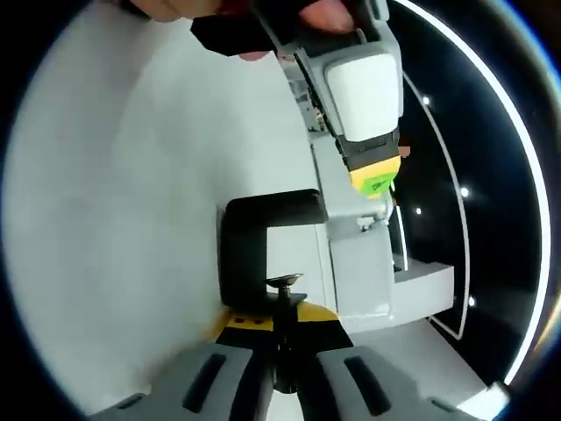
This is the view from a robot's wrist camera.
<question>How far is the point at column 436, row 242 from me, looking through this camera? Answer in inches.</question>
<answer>118 inches.</answer>
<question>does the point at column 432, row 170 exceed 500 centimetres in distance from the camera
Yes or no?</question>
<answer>No.</answer>
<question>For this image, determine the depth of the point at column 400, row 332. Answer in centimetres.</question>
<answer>278 centimetres.</answer>
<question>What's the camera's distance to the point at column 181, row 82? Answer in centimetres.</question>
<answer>8 centimetres.</answer>
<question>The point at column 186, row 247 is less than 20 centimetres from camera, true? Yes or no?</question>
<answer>Yes.</answer>
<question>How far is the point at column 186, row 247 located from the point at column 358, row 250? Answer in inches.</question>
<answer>27 inches.</answer>
